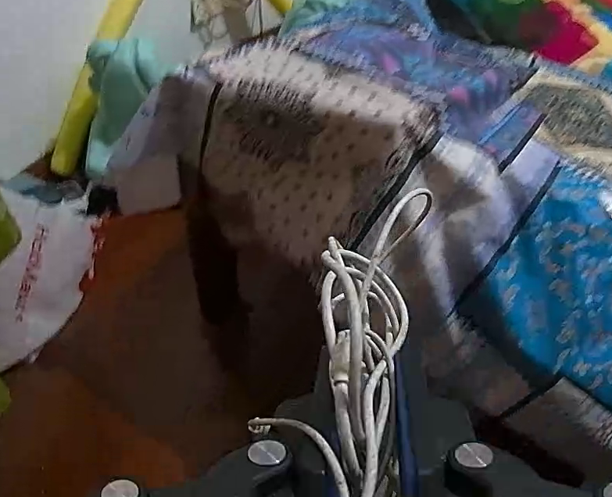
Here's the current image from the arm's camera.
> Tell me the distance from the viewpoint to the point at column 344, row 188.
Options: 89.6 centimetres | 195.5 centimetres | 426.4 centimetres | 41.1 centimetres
41.1 centimetres
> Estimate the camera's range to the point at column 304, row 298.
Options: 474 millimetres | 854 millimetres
854 millimetres
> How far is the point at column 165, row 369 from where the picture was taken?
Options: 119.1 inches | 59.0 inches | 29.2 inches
29.2 inches
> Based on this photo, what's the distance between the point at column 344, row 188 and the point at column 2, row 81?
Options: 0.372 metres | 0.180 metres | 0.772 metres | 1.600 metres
0.772 metres
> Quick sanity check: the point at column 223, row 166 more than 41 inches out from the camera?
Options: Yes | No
No
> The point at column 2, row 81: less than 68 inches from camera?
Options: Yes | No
Yes
